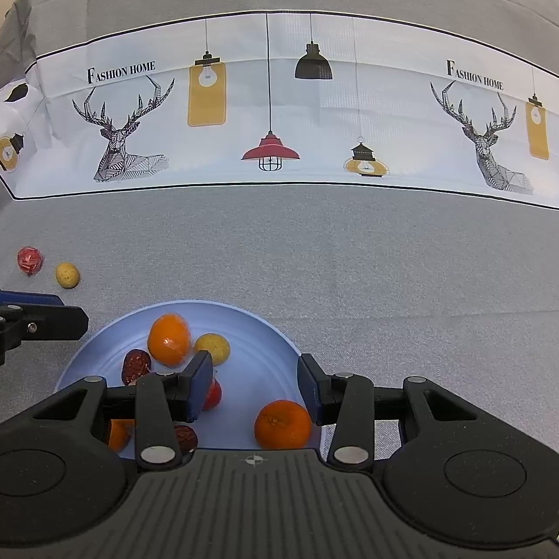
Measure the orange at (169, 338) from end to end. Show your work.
Real span ≈ 3.8 cm
Edge pixels: (156, 359), (183, 318)
Span in the image = √((183 - 156)² + (359 - 318)²) = 49 px
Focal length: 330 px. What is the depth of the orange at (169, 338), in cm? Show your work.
Distance = focal length · real span / span in the image = 330 · 3.8 / 49 = 25.6 cm
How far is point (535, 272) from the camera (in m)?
0.29
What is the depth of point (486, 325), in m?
0.26
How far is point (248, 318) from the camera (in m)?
0.25
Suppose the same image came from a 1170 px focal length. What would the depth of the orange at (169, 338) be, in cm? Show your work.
Distance = focal length · real span / span in the image = 1170 · 3.8 / 49 = 90.7 cm
